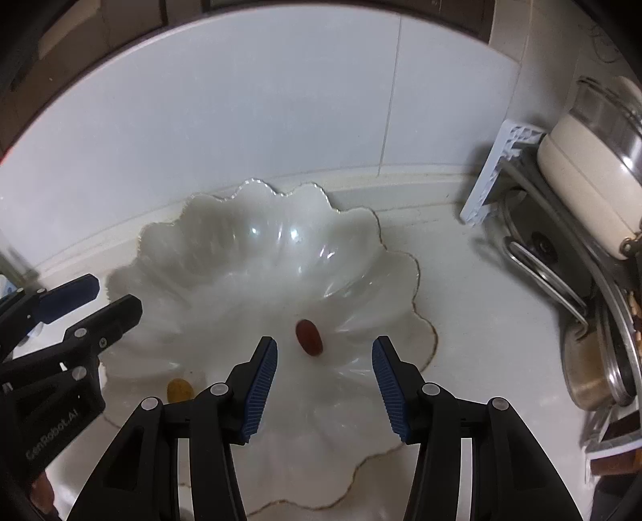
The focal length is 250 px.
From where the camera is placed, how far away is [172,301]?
224mm

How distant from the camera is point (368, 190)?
11.23 inches

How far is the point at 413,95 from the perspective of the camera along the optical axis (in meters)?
0.198

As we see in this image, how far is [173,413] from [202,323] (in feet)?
0.585

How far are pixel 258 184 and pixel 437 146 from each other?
0.224m

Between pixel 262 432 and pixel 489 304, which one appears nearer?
pixel 262 432

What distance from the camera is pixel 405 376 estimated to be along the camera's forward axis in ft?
0.269

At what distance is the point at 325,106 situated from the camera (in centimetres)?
19.7

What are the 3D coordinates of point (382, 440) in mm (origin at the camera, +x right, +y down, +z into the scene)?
(36, 103, 127)

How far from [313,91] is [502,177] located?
0.784ft

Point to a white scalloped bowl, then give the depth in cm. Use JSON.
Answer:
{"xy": [248, 224], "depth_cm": 24.8}

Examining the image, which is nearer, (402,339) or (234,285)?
(402,339)

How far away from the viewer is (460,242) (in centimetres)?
29.4

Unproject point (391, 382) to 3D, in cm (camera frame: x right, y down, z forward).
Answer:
(2.5, 4.0, 8.3)

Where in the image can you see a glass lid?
(607, 110)

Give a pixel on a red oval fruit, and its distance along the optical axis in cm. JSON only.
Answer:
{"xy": [309, 338], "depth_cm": 20.8}

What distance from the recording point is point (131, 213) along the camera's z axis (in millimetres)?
224

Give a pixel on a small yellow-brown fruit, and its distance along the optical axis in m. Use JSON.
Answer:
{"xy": [179, 390], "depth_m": 0.168}

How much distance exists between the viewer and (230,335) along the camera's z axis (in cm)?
21.8

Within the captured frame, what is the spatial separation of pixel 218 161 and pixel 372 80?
174 millimetres

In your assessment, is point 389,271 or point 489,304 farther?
point 489,304
